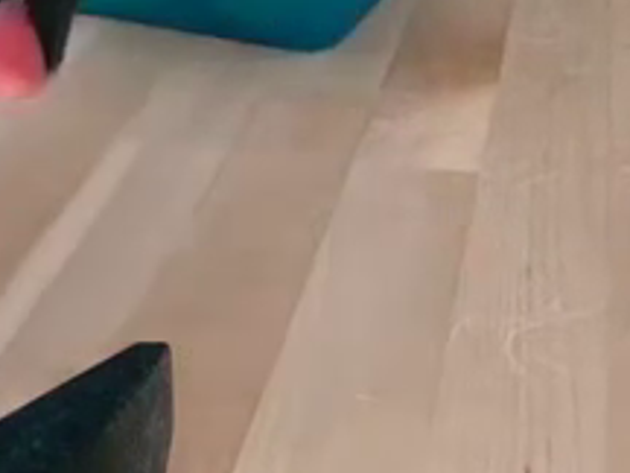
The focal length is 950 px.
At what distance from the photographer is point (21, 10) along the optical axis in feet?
0.90

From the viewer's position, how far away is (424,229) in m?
0.32

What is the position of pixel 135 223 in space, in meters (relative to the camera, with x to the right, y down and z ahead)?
(-0.061, -0.005, 0.325)

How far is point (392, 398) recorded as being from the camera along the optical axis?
0.26 m

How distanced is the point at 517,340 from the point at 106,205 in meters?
0.15

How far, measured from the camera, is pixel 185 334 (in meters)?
0.28

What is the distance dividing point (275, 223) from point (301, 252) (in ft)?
0.06

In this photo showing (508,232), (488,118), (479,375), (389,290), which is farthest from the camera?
(488,118)

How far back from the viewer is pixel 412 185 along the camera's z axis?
338mm

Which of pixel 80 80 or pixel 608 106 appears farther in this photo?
pixel 80 80

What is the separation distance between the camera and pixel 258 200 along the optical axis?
33.4cm

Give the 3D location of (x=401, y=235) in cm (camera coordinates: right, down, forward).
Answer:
(2.9, -0.1, 31.6)

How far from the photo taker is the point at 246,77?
0.41 m

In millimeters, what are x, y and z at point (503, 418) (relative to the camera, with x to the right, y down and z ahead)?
(51, 49, 252)

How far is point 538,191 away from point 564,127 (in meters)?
0.05

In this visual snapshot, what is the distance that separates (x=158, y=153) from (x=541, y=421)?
0.594 ft

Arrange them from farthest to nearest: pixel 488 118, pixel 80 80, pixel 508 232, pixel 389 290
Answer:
pixel 80 80 > pixel 488 118 > pixel 508 232 > pixel 389 290

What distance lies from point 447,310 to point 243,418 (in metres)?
0.07

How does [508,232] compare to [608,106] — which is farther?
[608,106]

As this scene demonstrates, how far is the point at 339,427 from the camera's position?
0.25 metres

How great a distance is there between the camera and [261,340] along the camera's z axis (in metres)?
0.28

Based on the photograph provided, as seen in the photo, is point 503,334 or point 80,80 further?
point 80,80

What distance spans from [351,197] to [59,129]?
0.12 meters
